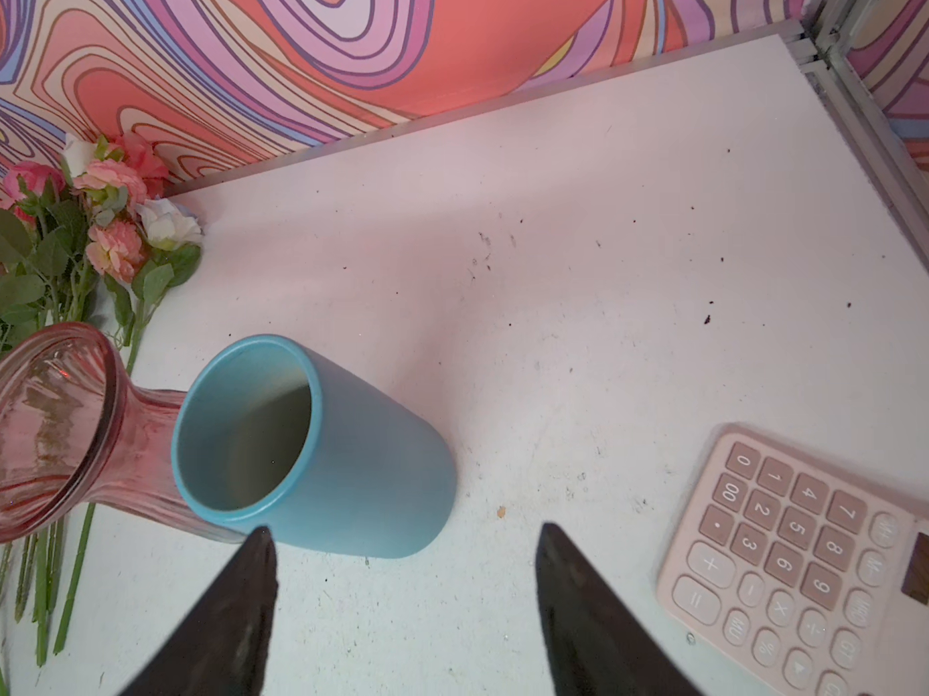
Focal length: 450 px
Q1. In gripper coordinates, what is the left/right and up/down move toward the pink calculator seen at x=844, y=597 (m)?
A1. 0.245 m to the right, 0.164 m down

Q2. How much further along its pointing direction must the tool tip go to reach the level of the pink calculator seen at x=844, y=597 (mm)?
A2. 92 mm

